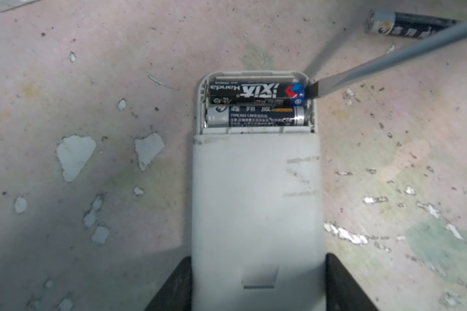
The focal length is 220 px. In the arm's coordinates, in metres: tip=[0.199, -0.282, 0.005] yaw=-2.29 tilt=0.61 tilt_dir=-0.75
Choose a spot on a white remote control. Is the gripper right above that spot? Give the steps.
White remote control: pixel (254, 195)
Where the gripper would land: (255, 265)
Error right in the image ≈ 0.000 m
Error up in the image ≈ 0.028 m
Image right, in the arm's axes = (cos(yaw), sin(yaw)) = (cos(-2.29), sin(-2.29)) = (-0.659, -0.752)
Image up, in the arm's axes = (-sin(yaw), cos(yaw)) = (0.752, -0.659)
Move = error right × image right + error up × image up = 0.000 × (-0.659, -0.752) + 0.028 × (0.752, -0.659) = (0.021, -0.018) m
Target = tip + move = (0.199, -0.282) + (0.021, -0.018) = (0.220, -0.300) m
Distance to move = √(0.021² + (-0.018)²) = 0.028 m
Lined up (within 0.02 m)? 0.028 ≥ 0.02, so no
